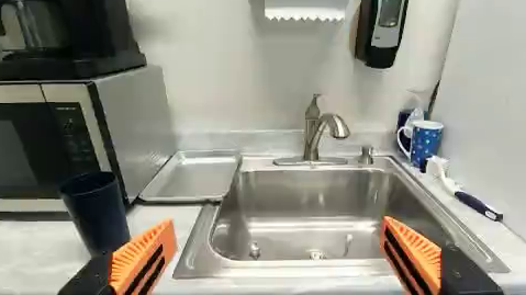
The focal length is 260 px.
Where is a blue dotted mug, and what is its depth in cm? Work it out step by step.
Position in the image: (427, 132)
Opposite edges: (411, 128), (436, 153)
Size in pixels = √((436 − 411)² + (153 − 128)²) = 35 px
Actual size ≈ 11.2 cm
Distance from the camera = focal length × actual size ÷ size in pixels = 260 × 11.2 ÷ 35 = 83.2 cm
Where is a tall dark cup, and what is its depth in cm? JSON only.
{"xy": [91, 195], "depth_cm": 43.9}
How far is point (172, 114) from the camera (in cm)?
95.2
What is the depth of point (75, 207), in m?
0.440
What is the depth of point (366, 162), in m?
0.906
